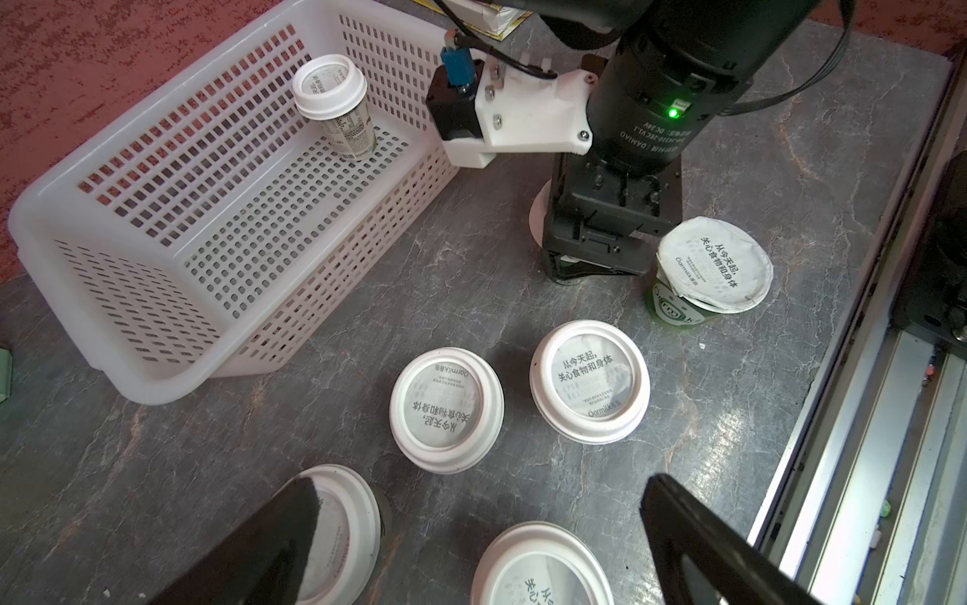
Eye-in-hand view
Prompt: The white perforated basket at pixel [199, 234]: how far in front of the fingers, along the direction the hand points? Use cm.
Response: 29.9cm

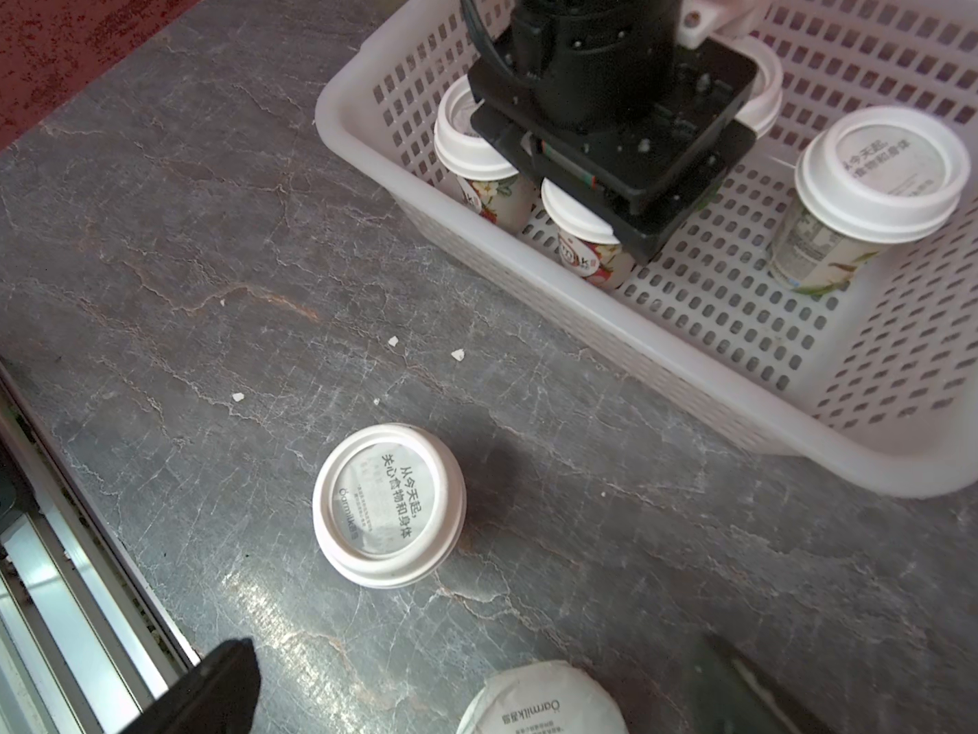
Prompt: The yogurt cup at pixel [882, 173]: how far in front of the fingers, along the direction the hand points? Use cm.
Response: 20.4cm

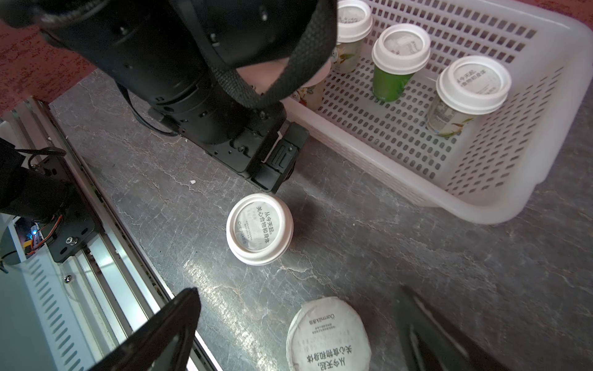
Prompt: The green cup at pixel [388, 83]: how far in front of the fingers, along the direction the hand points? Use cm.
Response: 26.6cm

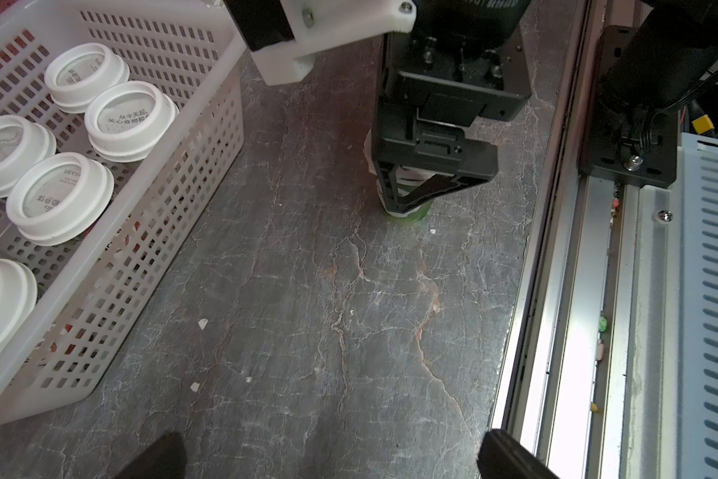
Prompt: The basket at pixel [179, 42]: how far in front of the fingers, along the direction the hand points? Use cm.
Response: 29.2cm

